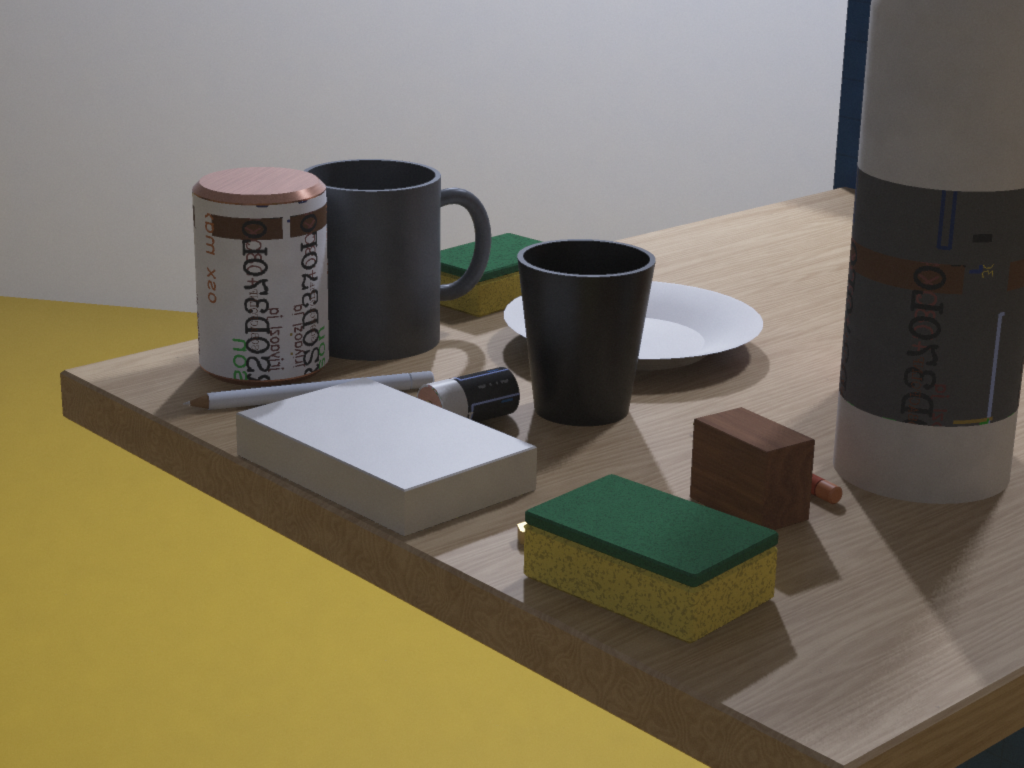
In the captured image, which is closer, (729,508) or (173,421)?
(729,508)

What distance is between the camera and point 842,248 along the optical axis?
4.366 ft

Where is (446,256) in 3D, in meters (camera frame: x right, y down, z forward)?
(-0.042, -0.082, 1.185)

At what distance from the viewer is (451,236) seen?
3565 millimetres

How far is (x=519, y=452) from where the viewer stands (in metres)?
0.886

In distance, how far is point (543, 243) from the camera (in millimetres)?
1004

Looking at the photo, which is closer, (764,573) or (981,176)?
(764,573)

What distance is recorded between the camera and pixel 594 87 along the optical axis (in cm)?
341.0

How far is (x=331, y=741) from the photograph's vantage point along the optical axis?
2180mm

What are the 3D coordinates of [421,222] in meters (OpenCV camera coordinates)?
(-0.052, -0.093, 1.066)

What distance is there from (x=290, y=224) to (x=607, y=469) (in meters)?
0.226

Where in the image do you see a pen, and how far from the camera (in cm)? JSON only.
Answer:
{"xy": [297, 389], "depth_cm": 100.9}

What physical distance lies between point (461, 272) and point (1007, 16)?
1.425 ft

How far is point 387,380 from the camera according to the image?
1.025m

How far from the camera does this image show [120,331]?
361.2 centimetres

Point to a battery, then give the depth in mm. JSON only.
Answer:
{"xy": [475, 394], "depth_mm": 971}

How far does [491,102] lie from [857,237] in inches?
103.20

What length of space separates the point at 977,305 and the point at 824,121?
254.1cm
